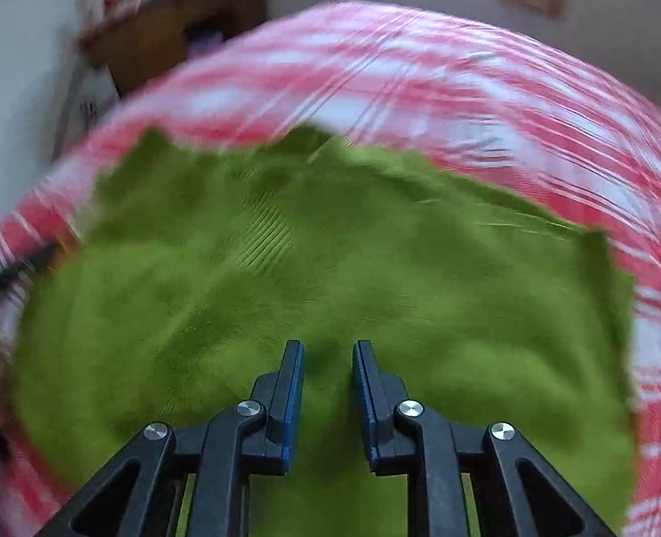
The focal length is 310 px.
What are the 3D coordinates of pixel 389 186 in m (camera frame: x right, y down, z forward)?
(0.040, -0.056, 0.200)

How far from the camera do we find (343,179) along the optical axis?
203mm

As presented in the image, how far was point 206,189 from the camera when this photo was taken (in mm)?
218

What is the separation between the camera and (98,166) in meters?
0.268

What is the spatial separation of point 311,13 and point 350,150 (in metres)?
0.848

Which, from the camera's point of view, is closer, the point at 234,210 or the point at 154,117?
the point at 234,210

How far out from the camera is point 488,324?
14.2 centimetres

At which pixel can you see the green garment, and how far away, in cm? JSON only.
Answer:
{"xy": [323, 251], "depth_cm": 17.5}

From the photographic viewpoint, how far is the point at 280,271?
0.167m

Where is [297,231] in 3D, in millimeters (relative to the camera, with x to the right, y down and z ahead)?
(-20, -23, 184)

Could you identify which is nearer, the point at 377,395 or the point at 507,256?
the point at 377,395

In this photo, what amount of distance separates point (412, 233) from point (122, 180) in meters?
0.254

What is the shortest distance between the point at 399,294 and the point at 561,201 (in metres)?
0.181

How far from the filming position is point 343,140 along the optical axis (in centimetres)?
24.7

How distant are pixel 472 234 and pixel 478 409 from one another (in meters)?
0.104

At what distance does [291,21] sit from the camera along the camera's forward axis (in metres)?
0.629

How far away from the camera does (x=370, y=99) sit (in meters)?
0.298

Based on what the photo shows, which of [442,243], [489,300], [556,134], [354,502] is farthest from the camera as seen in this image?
[556,134]
